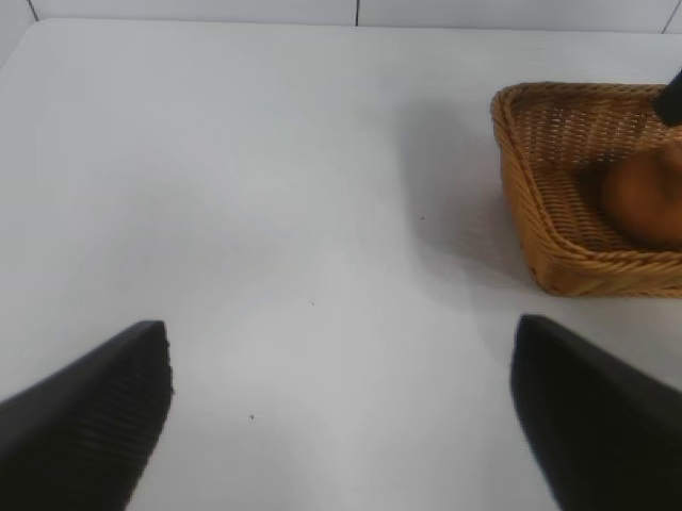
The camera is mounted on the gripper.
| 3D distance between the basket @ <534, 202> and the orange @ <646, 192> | 11.0 cm |
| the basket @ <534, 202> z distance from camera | 39.4 cm |
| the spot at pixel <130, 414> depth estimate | 10.3 cm |
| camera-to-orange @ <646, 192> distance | 43.5 cm |
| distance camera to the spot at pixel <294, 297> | 42.8 cm |
